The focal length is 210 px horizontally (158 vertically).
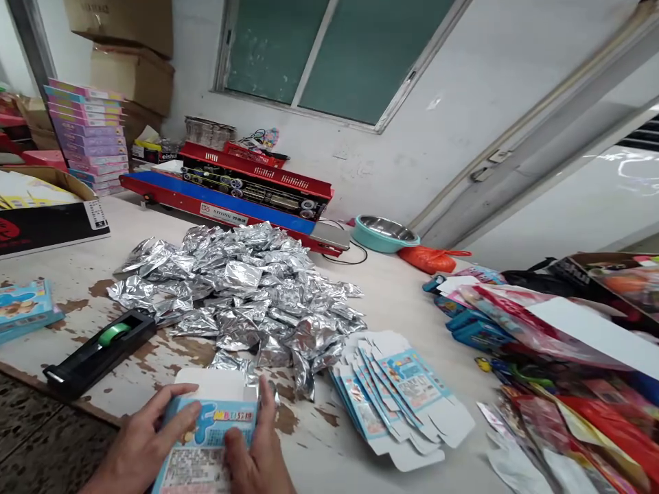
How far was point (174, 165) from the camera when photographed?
982 millimetres

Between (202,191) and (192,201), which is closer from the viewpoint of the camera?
(192,201)

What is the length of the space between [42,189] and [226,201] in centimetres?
55.9

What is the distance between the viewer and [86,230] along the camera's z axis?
18.40 inches

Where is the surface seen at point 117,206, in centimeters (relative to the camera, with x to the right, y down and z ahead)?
(-88.3, -23.2, 68.5)

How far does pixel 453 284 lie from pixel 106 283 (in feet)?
3.573

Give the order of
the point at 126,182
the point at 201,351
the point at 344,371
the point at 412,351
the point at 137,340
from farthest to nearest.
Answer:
the point at 126,182
the point at 412,351
the point at 344,371
the point at 201,351
the point at 137,340

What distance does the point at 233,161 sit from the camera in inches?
29.73

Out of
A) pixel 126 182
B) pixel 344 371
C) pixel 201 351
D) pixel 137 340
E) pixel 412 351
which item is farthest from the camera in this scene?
pixel 126 182

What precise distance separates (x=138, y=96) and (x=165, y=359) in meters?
2.423

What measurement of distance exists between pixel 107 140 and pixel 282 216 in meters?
0.742

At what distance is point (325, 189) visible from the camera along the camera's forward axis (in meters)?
0.805

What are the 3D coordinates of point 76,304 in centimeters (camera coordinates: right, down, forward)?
(-52.7, 16.6, 32.3)

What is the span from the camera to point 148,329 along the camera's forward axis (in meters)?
0.328

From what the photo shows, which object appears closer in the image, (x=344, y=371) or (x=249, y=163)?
(x=344, y=371)

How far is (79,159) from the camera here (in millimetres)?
527

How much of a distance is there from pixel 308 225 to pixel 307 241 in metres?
0.108

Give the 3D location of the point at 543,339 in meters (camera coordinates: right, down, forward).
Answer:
(0.452, 0.274, 0.646)

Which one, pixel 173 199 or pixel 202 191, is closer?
pixel 173 199

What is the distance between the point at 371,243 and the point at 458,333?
0.542 metres

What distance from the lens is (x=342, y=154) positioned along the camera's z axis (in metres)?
1.931

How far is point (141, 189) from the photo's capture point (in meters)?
0.656

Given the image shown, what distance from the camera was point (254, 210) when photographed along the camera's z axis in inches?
32.02
